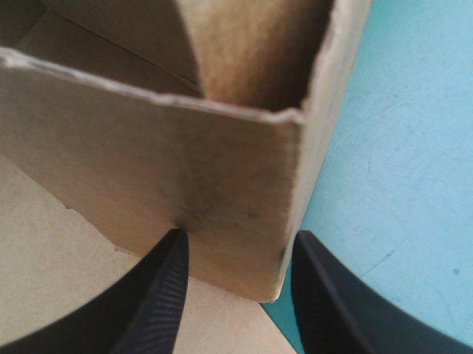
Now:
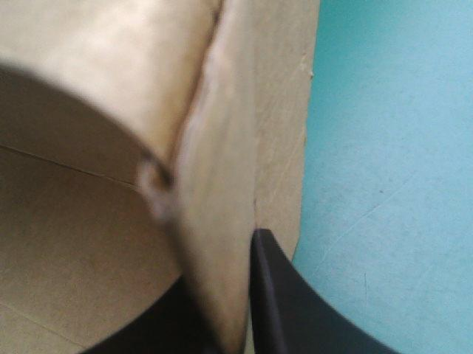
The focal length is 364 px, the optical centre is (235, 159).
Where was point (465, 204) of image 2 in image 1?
[468, 113]
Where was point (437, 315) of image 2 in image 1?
[425, 198]
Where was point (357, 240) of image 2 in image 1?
[367, 135]
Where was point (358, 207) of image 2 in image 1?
[373, 108]
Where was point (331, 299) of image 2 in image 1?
[337, 179]
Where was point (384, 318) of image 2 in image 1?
[380, 197]
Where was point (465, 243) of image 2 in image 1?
[462, 145]
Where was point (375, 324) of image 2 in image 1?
[371, 200]
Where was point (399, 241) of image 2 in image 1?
[404, 138]
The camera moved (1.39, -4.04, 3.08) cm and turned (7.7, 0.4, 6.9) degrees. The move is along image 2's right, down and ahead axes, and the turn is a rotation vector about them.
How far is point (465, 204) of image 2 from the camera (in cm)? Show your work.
Same point in image 1: (468, 113)
Lens distortion: small
Without the rotation = (468, 113) rotated by (-7.7, -0.4, -6.9) degrees = (457, 135)
Disparity in y = 135 - 204 = -69 px
Pixels from centre = 135 - 159 = -24 px
Depth = (focal length × move down - pixels from centre × move ahead) / disparity = (364 × (-4.04) - (-24) × 3.08) / (-69) = (-1470.56 - (-73.92)) / (-69) = -1396.64 / (-69) = 20.2 cm
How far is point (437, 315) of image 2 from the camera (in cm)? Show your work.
Same point in image 1: (425, 198)
Lens distortion: small
Without the rotation = (425, 198) rotated by (-7.7, -0.4, -6.9) degrees = (432, 225)
Disparity in y = 225 - 315 = -90 px
Pixels from centre = 225 - 159 = 66 px
Depth = (focal length × move down - pixels from centre × move ahead) / disparity = (364 × (-4.04) - 66 × 3.08) / (-90) = (-1470.56 - 203.28) / (-90) = -1673.84 / (-90) = 18.6 cm
